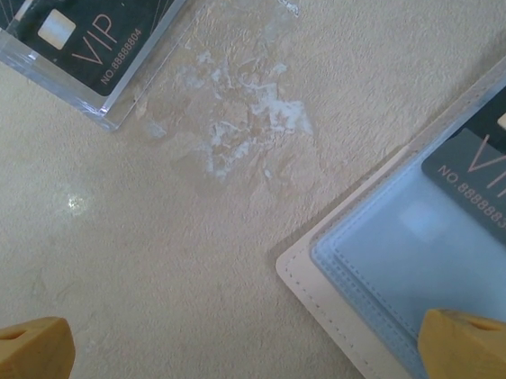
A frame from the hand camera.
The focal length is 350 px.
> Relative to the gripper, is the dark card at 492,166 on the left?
nope
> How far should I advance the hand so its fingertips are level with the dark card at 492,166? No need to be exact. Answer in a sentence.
In the pointing direction, the distance still to close between the jaws and the dark card at 492,166 is 0.02 m.
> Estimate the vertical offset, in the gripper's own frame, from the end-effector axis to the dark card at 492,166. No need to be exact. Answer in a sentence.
The gripper's vertical error to the dark card at 492,166, expressed in its own frame, is 0.04 m up.
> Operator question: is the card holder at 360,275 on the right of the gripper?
yep
